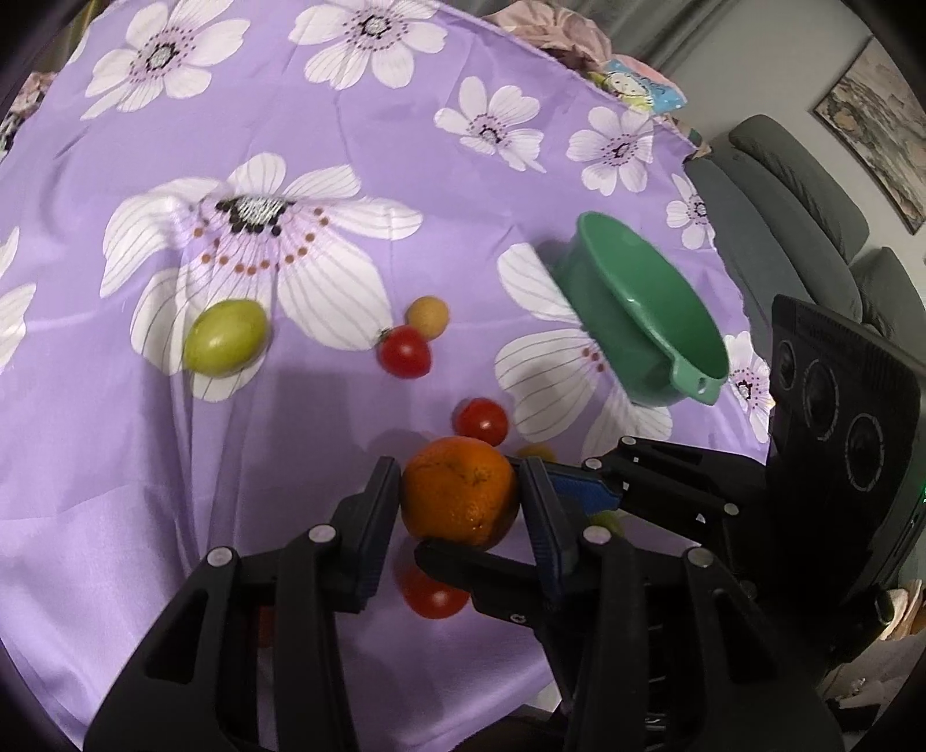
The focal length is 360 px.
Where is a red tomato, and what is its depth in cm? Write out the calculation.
Location: (403, 353)
Edge pixels: (391, 330), (415, 378)
Apparent span = sqrt((415 - 391)**2 + (378 - 330)**2) = 54 px
Actual span ~ 3.0 cm
Depth = focal length * actual span / apparent span = 360 * 3.0 / 54 = 20.0 cm
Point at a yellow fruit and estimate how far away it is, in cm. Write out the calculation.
Location: (429, 314)
Edge pixels: (413, 302), (445, 328)
Apparent span = sqrt((445 - 413)**2 + (328 - 302)**2) = 41 px
Actual span ~ 2.6 cm
Depth = focal length * actual span / apparent span = 360 * 2.6 / 41 = 22.8 cm
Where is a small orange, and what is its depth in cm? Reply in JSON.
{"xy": [458, 484], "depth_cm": 10.7}
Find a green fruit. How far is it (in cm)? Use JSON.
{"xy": [226, 338], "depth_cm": 13.4}
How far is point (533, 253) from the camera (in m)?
0.285
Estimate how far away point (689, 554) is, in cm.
6.6
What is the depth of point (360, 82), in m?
0.382
